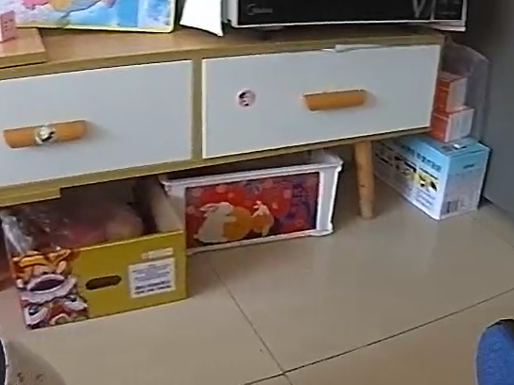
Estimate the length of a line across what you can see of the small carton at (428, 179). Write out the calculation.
Physical size ≈ 16.1 cm
Opposite edges: (425, 211), (433, 138)
Apparent size = √((433 − 425)² + (211 − 138)²) = 73 px
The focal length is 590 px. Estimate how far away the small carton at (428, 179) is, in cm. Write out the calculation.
Depth = focal length × physical size / apparent size = 590 × 16.1 / 73 = 130.1 cm
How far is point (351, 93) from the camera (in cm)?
101.2
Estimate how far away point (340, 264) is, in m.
1.06
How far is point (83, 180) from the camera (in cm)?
88.9
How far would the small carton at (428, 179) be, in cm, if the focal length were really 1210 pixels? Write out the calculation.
Depth = focal length × physical size / apparent size = 1210 × 16.1 / 73 = 266.9 cm
